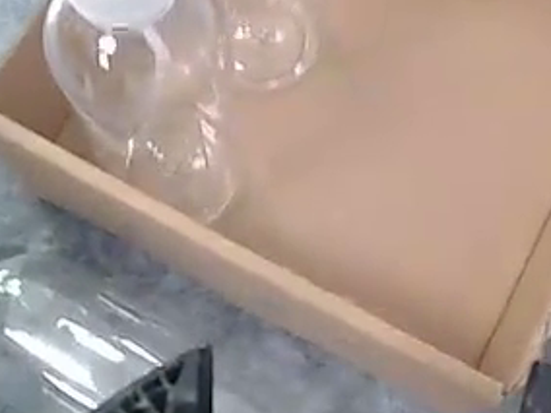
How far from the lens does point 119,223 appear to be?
25.0 cm

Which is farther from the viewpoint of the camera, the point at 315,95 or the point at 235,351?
the point at 315,95

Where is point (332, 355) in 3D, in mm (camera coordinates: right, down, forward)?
(17, 45, 263)

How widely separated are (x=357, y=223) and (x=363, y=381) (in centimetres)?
5.0

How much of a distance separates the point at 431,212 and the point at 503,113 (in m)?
0.044

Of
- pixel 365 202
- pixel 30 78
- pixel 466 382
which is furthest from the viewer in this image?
pixel 365 202

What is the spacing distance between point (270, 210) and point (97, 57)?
10.5 centimetres

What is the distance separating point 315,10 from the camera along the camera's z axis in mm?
297

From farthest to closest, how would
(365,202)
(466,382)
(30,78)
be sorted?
(365,202) → (30,78) → (466,382)

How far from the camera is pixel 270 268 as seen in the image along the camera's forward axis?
0.214 m

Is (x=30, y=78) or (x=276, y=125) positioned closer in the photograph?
(x=30, y=78)

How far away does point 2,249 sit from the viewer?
0.279 metres

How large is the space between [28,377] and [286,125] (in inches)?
4.51

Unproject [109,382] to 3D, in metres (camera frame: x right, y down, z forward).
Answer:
(-0.050, 0.053, 0.261)

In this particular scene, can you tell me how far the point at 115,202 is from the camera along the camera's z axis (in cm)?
22.6

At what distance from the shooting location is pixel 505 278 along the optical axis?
0.270m

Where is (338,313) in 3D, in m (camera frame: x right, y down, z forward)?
(0.015, 0.026, 0.210)

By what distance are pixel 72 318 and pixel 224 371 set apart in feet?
0.163

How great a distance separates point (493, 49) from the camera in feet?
0.992

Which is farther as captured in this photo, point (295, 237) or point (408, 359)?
point (295, 237)

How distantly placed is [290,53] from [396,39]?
39mm

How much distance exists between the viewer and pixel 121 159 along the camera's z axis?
0.240m

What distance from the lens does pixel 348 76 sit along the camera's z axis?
0.985 feet
